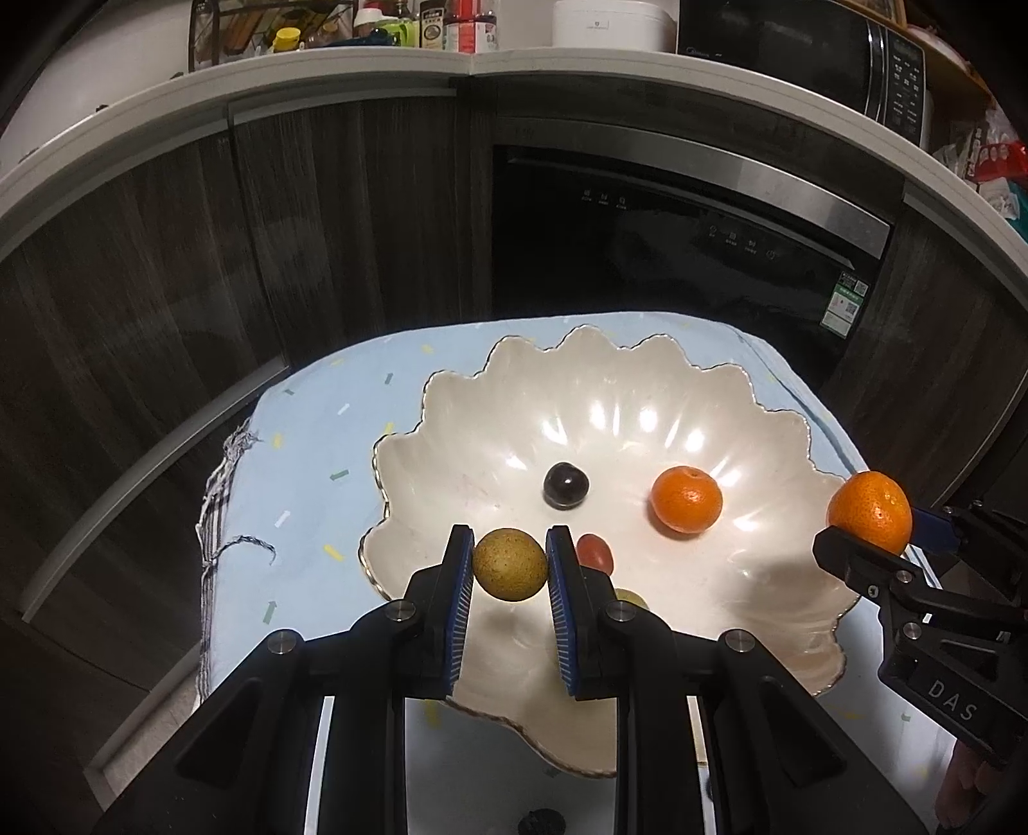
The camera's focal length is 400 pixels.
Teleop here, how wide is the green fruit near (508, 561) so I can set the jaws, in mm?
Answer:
20 mm
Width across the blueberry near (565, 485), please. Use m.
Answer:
0.028 m
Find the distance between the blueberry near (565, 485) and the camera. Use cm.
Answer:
23.8 cm
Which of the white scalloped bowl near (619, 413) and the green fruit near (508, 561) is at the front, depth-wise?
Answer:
the green fruit
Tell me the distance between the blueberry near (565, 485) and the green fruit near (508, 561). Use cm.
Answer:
13.7 cm
